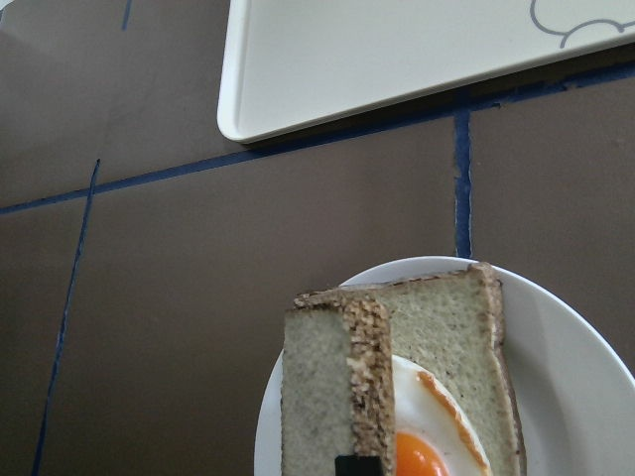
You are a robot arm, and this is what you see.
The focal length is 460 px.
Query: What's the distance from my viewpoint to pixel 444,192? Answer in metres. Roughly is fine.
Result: Depth: 0.28 metres.
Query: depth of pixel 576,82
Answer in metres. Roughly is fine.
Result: That's 0.26 metres.
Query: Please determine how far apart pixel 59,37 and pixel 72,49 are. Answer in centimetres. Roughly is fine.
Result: Estimated: 6 centimetres.
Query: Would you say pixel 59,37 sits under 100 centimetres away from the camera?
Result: Yes
